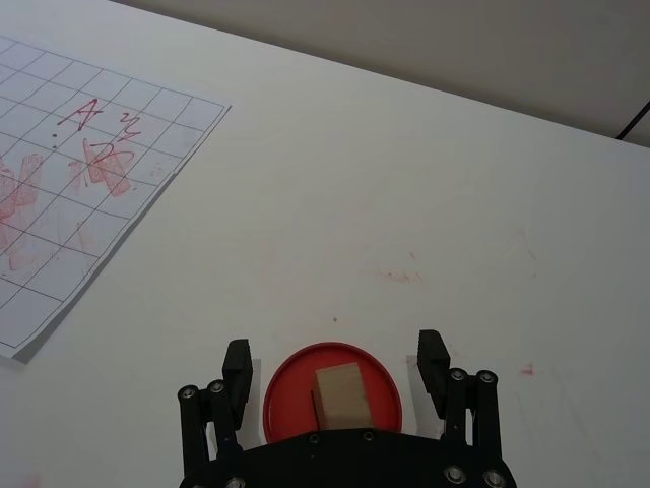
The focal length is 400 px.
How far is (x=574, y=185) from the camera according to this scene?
11.20 inches

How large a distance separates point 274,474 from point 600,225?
27.0 cm

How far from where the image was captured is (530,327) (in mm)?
225

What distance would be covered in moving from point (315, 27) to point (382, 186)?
15.9cm

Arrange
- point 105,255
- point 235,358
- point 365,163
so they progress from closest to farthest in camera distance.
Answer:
1. point 235,358
2. point 105,255
3. point 365,163

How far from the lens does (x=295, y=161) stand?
0.888 feet

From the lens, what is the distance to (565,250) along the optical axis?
25.5cm

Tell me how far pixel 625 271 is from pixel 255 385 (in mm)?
237

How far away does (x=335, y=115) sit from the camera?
0.297 m

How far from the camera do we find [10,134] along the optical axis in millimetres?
260

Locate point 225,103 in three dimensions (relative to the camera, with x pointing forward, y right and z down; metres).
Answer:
(0.292, -0.074, -0.103)

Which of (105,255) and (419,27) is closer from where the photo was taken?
(105,255)

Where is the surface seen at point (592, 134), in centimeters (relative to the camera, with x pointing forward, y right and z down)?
(31.3, 21.0, -8.7)

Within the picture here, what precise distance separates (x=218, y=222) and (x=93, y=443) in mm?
127

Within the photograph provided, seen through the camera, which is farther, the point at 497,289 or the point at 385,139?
the point at 385,139

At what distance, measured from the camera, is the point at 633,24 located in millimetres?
266

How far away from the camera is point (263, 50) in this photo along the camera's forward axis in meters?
0.329

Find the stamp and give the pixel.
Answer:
[344,394]
